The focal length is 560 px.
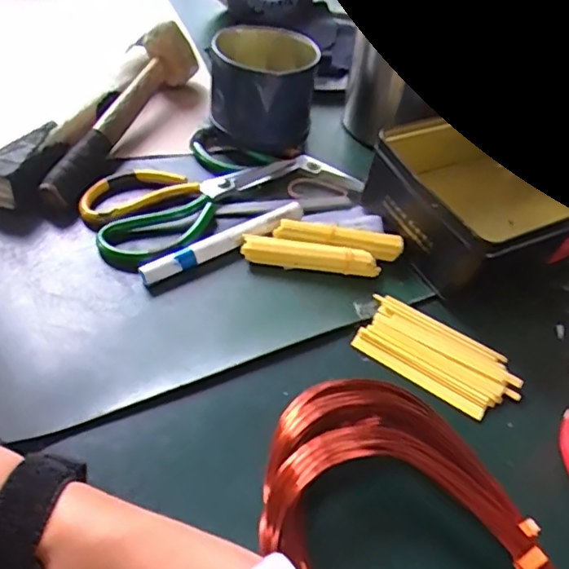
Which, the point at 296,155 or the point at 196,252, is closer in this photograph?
the point at 196,252

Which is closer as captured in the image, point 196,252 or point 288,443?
point 288,443

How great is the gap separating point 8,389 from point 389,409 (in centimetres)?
23.9

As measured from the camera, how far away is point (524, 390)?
380 millimetres

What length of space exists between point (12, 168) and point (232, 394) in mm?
267

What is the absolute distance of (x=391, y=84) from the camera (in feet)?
1.787

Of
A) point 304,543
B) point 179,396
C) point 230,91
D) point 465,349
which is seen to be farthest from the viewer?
point 230,91

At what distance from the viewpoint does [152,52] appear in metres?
0.589

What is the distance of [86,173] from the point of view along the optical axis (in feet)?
1.623

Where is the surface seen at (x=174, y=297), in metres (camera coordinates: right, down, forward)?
(-0.083, 0.010, 0.420)

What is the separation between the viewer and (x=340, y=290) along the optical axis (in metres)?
0.429

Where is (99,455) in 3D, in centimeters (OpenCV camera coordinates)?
(-10.9, 10.0, 32.7)

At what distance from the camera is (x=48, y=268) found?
0.428 m

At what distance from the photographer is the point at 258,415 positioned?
35.8cm

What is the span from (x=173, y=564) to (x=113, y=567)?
0.020 meters

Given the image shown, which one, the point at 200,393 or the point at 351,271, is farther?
the point at 351,271

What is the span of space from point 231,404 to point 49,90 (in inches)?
20.16

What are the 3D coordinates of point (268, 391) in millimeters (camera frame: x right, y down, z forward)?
(-10, 71, 366)

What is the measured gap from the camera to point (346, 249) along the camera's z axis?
433 mm

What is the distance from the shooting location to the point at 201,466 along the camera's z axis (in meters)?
0.340

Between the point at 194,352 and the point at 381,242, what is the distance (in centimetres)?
17.3

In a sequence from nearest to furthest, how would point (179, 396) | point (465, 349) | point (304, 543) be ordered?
point (304, 543) < point (179, 396) < point (465, 349)

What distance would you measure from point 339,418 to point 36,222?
0.305 m
